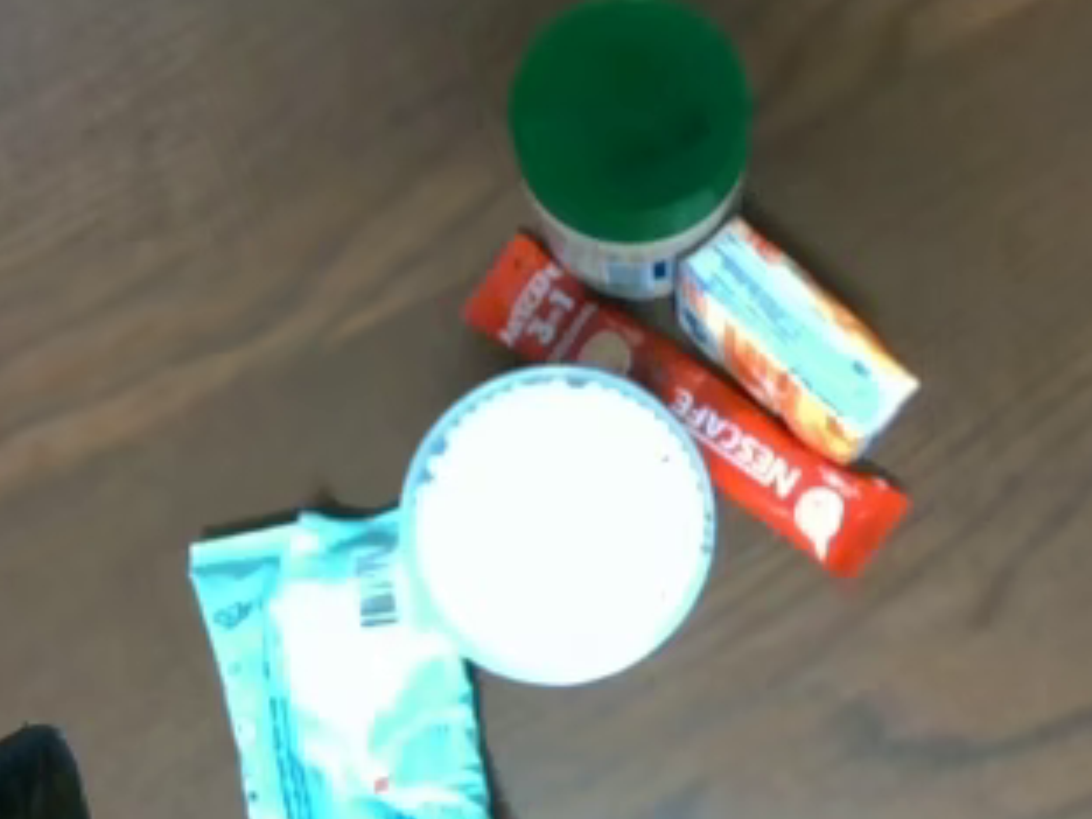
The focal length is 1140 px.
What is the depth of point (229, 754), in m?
0.36
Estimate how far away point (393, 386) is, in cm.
37.9
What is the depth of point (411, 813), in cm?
33.8
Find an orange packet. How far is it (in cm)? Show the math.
Pixel: (831, 509)
Opposite edges: (491, 274), (880, 542)
Apparent size = sqrt((880 - 491)^2 + (542 - 274)^2) = 472 px
True size ≈ 15.4 cm
Distance = focal length * true size / apparent size = 1140 * 15.4 / 472 = 37.2 cm
